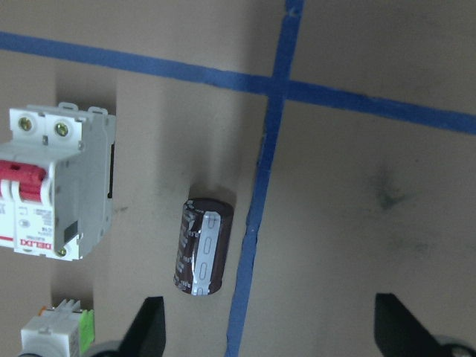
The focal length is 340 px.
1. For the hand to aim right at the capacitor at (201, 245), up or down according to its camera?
up
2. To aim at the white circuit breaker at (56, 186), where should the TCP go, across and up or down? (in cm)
left 9.1 / up 5.6
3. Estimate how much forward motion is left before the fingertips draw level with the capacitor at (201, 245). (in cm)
3.2
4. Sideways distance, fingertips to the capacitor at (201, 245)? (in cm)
left 3.3
